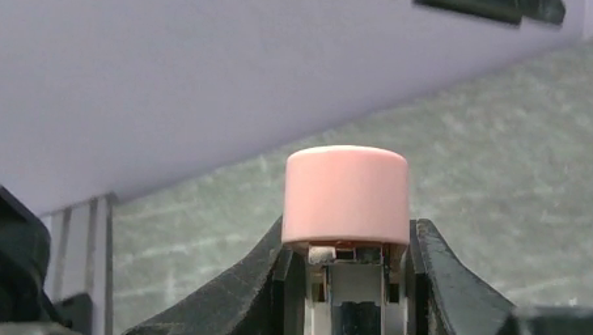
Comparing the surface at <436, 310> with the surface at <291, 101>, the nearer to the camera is the surface at <436, 310>.
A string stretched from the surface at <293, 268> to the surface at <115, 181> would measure 0.643 meters.
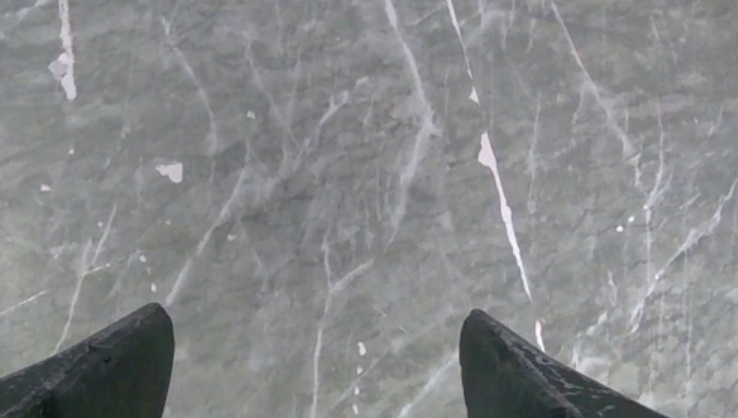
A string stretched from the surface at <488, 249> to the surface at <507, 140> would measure 0.069 meters.
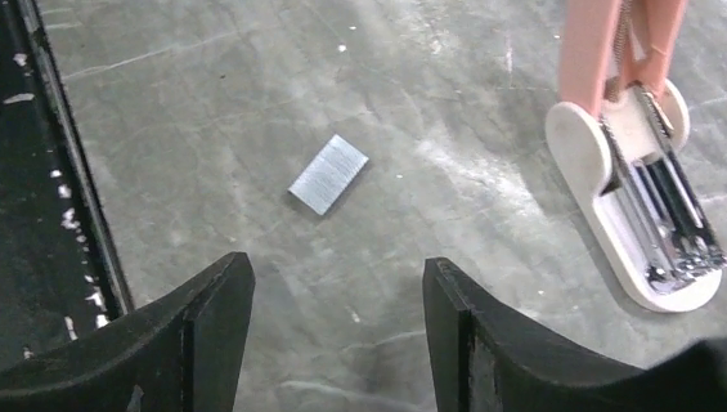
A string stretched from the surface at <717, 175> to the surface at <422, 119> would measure 0.091 meters.
